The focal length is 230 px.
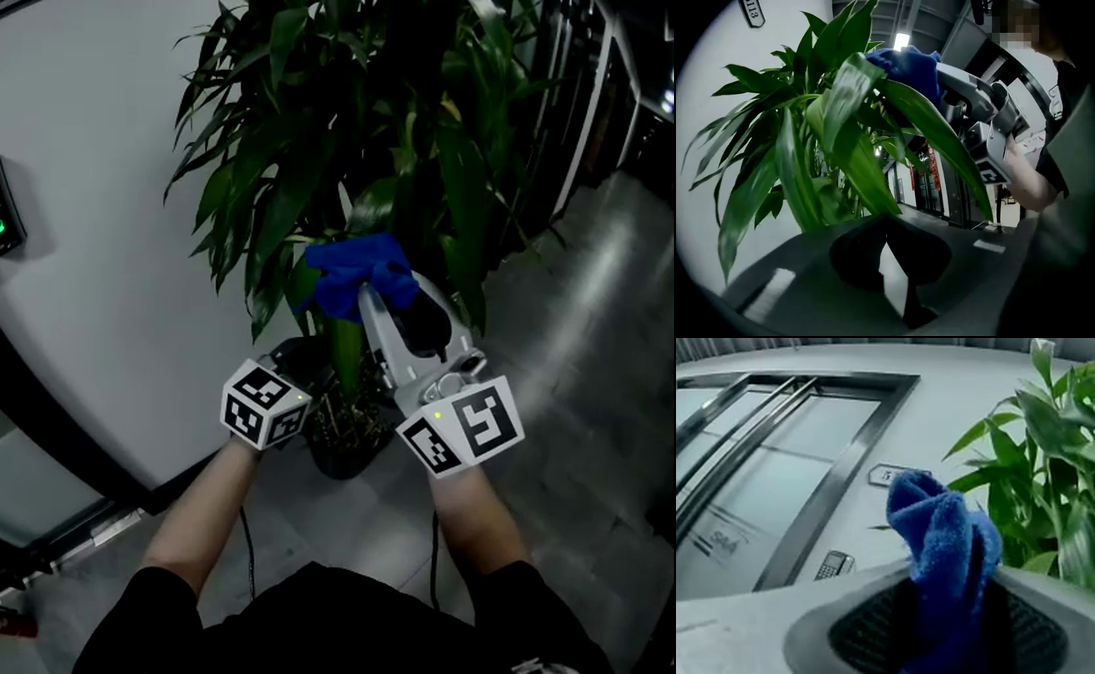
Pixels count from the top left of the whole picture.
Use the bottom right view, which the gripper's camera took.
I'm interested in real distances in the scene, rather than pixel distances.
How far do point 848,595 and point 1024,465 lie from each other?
1.022 ft

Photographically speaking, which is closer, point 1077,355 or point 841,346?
point 1077,355

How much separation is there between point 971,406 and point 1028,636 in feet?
4.07

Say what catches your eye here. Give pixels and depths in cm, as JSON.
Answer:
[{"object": "cloth", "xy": [939, 582], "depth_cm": 9.0}]

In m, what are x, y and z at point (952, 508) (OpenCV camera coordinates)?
(0.026, 0.001, 0.090)

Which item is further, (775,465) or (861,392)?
(861,392)

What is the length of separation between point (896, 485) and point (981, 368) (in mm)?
1695

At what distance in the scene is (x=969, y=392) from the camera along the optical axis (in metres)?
1.18

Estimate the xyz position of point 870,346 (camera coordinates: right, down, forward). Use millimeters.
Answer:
(-221, -1501, 1938)

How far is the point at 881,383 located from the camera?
142.5cm

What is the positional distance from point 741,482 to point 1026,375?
6.081ft

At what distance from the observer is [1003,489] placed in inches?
12.85

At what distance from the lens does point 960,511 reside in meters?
0.09

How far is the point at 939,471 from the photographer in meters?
0.89

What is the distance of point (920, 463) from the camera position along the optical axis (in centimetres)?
94.1

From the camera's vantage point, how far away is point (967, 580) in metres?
0.09

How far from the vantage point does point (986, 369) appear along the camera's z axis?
131.7 centimetres

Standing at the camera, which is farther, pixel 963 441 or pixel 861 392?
pixel 861 392
